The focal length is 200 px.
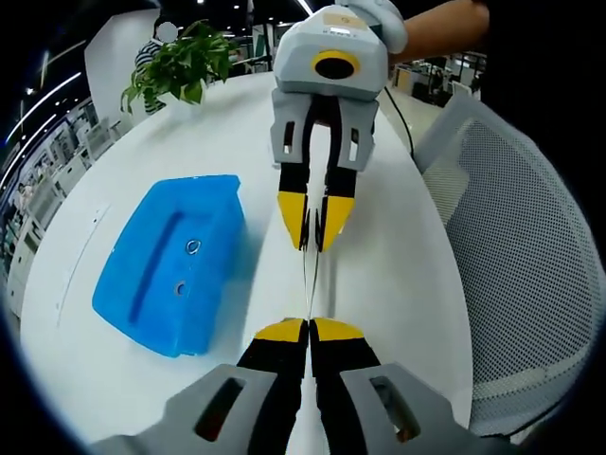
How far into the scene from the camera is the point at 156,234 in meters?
0.190

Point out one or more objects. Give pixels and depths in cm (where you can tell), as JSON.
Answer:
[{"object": "tweezers", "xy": [308, 281], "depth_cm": 17.0}, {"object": "container", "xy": [143, 285], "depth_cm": 15.6}, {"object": "mesh chair", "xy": [530, 238]}]

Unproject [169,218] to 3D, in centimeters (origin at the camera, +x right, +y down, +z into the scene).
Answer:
(-17.6, -1.3, 21.0)

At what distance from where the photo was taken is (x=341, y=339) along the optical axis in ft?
0.262

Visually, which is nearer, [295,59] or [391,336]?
[295,59]

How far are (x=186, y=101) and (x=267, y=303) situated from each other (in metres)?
0.612

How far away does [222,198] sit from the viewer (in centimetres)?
20.0

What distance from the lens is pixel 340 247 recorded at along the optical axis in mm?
191

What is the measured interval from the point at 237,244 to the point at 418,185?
253 millimetres

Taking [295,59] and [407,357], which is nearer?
[295,59]

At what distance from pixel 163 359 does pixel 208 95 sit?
1147mm

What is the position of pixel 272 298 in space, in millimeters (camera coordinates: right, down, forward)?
(-30, 59, 160)

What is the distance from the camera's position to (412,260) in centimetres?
17.8

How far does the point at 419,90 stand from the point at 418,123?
2.145 meters

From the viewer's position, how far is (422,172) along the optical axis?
0.311 m

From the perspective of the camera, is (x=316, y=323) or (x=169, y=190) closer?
(x=316, y=323)

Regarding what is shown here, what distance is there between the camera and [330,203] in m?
0.149

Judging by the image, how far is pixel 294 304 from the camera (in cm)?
15.6
